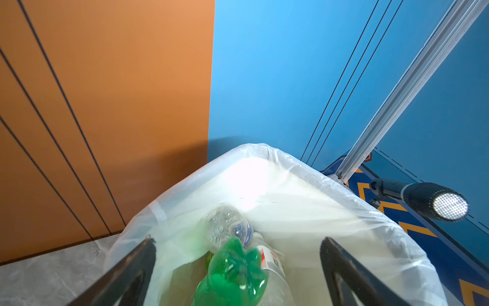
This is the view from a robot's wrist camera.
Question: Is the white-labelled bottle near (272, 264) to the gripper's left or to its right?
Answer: right

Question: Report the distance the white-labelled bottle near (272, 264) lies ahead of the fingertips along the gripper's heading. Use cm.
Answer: 9.3

